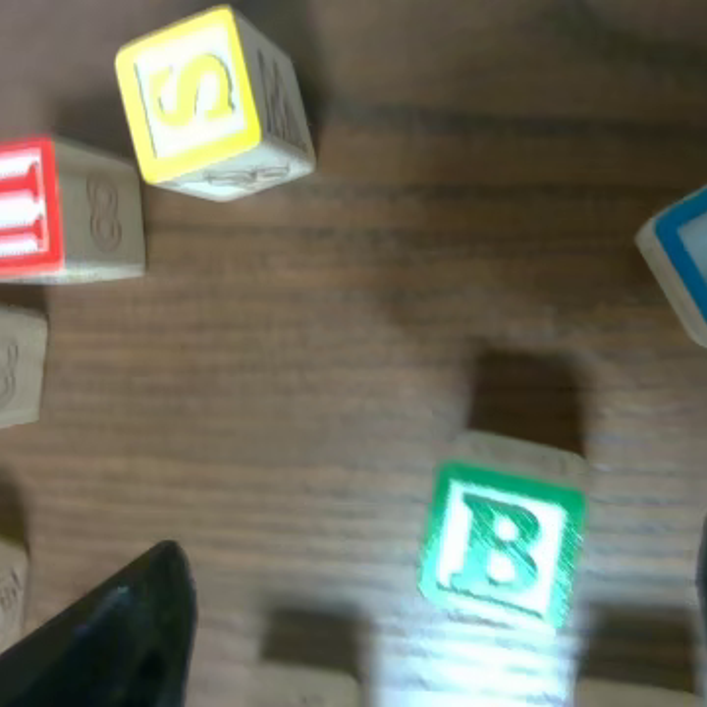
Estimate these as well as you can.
How broad is the green-faced cube near (x=503, y=521)? No need to be exact. Width-wise, the green-faced cube near (x=503, y=521) comes in at 1in.
